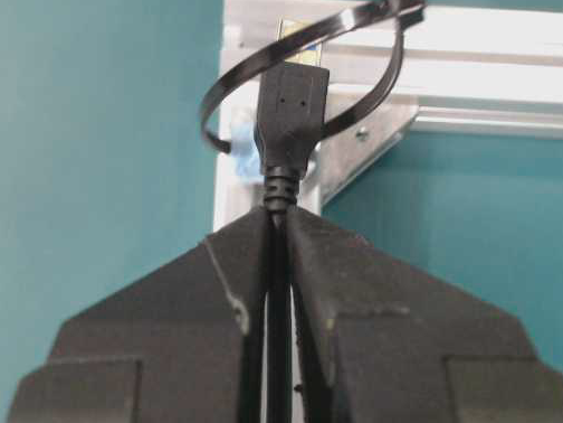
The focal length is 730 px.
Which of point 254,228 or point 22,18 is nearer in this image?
point 254,228

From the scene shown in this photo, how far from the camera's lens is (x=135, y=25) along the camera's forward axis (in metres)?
0.235

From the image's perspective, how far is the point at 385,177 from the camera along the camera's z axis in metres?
0.227

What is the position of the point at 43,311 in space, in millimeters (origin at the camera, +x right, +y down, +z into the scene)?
(-69, 29, 208)

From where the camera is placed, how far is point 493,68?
0.208m

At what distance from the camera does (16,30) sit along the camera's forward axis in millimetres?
231

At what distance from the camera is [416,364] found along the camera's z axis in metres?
0.074

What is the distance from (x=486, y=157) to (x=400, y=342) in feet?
0.545

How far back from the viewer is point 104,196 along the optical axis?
21.9 centimetres

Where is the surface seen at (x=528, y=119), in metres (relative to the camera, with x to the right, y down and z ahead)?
(0.073, -0.027, 0.215)

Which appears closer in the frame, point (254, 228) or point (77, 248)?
point (254, 228)

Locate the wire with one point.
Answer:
(290, 114)

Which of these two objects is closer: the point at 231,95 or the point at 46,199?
the point at 231,95

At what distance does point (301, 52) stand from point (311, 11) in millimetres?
50

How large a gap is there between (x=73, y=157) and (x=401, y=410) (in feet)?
0.570

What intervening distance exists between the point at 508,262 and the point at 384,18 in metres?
0.112

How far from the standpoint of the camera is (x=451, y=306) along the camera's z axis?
8.6 cm

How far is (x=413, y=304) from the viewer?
0.283 feet
